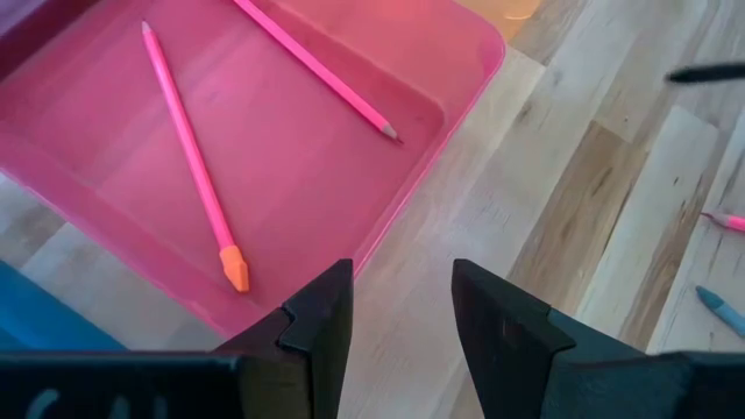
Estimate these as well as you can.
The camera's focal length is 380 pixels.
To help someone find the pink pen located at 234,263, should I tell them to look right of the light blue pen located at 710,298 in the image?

no

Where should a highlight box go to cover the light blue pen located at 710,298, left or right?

right

